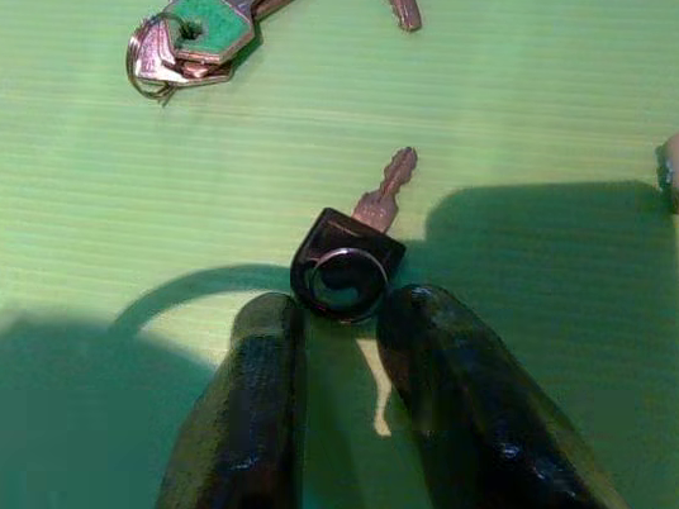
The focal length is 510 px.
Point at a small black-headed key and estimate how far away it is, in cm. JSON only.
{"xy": [347, 267], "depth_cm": 10.6}
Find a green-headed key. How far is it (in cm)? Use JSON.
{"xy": [193, 28], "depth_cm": 12.0}
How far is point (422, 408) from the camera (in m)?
0.089
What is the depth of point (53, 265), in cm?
11.8
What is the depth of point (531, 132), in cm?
10.9
